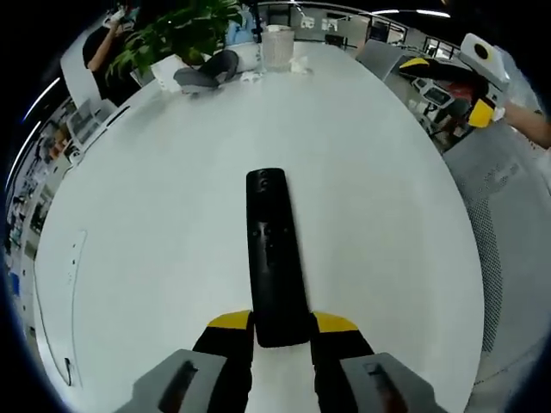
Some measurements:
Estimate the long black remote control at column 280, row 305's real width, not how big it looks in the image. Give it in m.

About 0.035 m

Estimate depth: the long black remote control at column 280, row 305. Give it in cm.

About 10.7 cm

